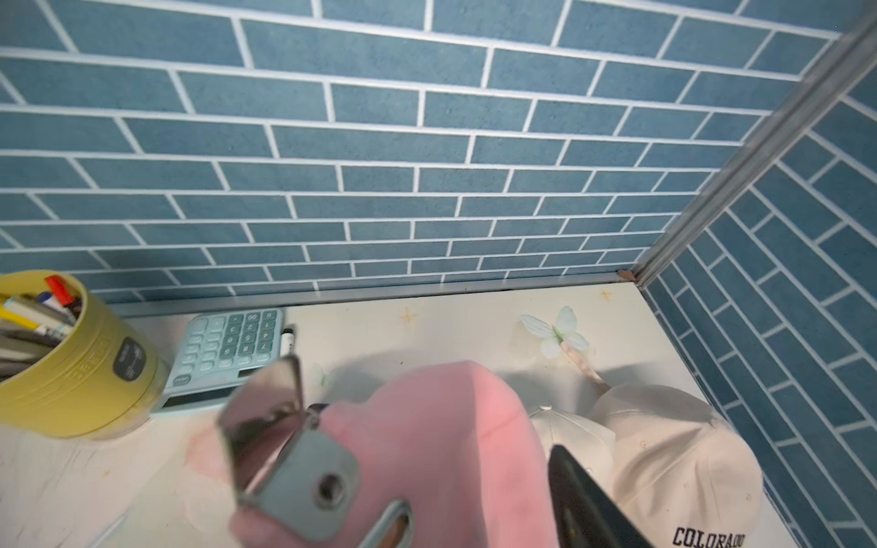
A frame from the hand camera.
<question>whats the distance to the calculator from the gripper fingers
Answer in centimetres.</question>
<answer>43.6 centimetres</answer>
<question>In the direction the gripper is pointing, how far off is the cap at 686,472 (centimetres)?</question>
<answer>16.4 centimetres</answer>
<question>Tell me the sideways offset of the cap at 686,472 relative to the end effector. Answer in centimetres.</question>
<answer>27.7 centimetres to the right</answer>
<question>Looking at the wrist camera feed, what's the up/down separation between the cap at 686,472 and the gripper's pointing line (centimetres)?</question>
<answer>24.9 centimetres down</answer>
